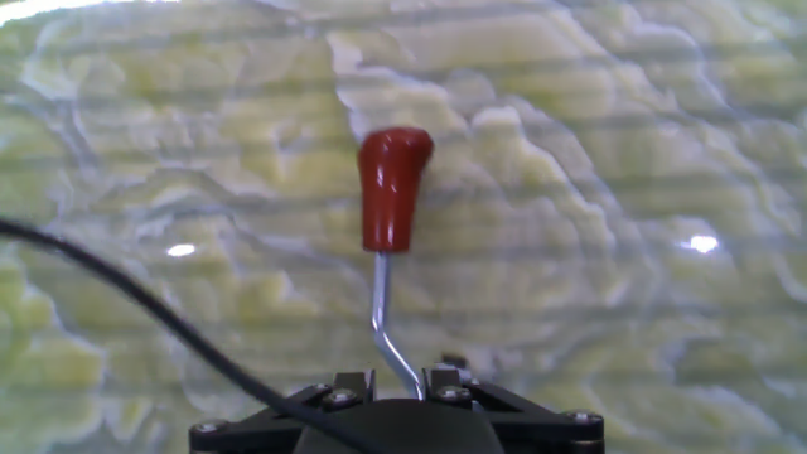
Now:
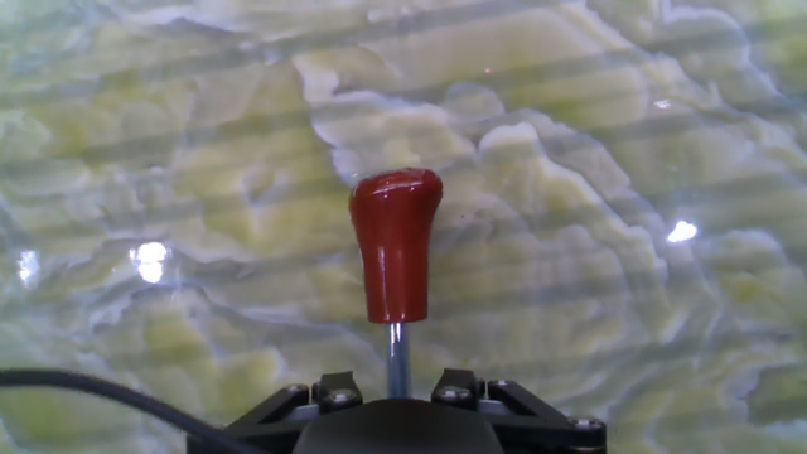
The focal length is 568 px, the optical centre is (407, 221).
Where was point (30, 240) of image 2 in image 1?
[98, 160]
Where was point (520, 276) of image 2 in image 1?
[492, 235]
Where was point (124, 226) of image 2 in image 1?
[175, 157]
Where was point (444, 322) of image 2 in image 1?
[426, 268]
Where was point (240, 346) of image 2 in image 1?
[255, 266]
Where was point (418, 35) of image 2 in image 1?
[431, 27]
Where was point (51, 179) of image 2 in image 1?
[121, 113]
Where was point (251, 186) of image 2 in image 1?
[281, 136]
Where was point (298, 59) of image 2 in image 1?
[331, 37]
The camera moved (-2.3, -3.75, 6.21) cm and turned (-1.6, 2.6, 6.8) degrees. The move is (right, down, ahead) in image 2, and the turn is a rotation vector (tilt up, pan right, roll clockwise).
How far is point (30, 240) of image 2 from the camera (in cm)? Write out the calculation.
Match in image 1: (98, 160)
Lens distortion: small
With the camera's turn undone = (98, 160) rotated by (1.6, -2.6, -6.8) degrees = (57, 182)
Parallax in y = 182 − 240 = -58 px
Pixels from centre = 182 − 221 = -39 px
Depth = (focal length × move down − pixels from centre × move ahead) / parallax = (568 × (-3.75) − (-39) × 6.21) / (-58) = (-2130 − (-242.19)) / (-58) = -1887.81 / (-58) = 32.5 cm
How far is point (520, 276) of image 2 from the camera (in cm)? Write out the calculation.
Match in image 1: (492, 235)
Lens distortion: small
With the camera's turn undone = (492, 235) rotated by (1.6, -2.6, -6.8) degrees = (466, 211)
Parallax in y = 211 − 276 = -65 px
Pixels from centre = 211 − 221 = -10 px
Depth = (focal length × move down − pixels from centre × move ahead) / parallax = (568 × (-3.75) − (-10) × 6.21) / (-65) = (-2130 − (-62.1)) / (-65) = -2067.9 / (-65) = 31.8 cm
